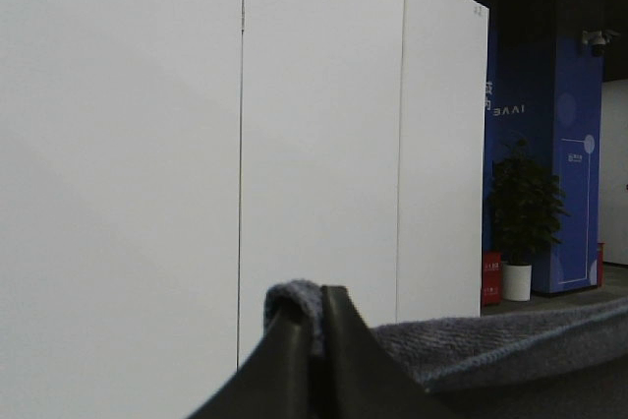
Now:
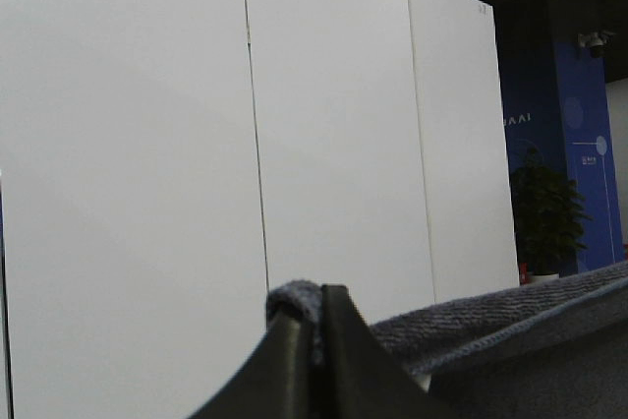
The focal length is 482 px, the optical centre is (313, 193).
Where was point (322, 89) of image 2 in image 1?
[310, 81]
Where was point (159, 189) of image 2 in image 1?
[143, 166]
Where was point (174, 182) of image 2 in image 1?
[158, 161]
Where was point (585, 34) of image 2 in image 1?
[589, 32]
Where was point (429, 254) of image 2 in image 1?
[397, 245]
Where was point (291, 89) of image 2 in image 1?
[279, 79]
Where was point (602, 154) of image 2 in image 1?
[589, 153]
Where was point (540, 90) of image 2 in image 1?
[536, 84]
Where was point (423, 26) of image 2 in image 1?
[416, 24]
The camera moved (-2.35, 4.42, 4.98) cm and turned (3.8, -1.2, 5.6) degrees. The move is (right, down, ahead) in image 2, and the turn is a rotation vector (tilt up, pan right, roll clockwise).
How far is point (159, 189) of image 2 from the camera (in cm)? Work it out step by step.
Same point in image 1: (143, 166)
Lens distortion: small
Corrected for the turn = (143, 166) rotated by (-3.8, 1.2, -5.6) degrees = (154, 214)
Shift in y = 214 - 189 = 25 px
Pixels from centre = 214 - 193 = 21 px
Depth = (focal length * move down - pixels from centre * move ahead) / shift = (482 * 4.42 - 21 * 4.98) / 25 = (2130.44 - 104.58) / 25 = 2025.86 / 25 = 81.0 cm
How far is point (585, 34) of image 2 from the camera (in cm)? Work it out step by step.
Same point in image 1: (589, 32)
Lens distortion: small
Corrected for the turn = (589, 32) rotated by (-3.8, 1.2, -5.6) degrees = (581, 39)
Shift in y = 39 - 34 = 5 px, too small to triangulate
Depth by eye ≈ 646.2 cm
